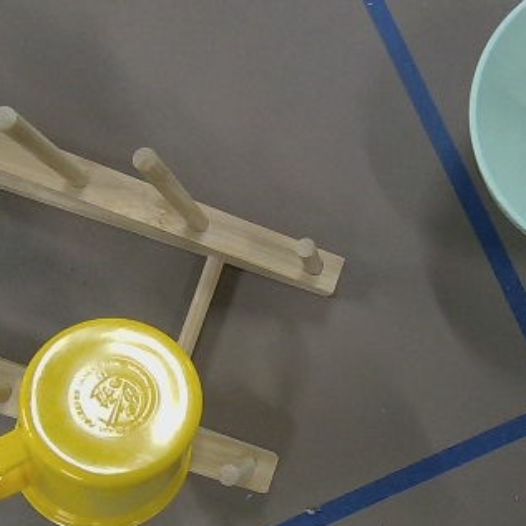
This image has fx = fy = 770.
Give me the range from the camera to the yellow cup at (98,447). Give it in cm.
approx. 27.6 cm
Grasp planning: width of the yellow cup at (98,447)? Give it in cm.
approx. 6.3 cm
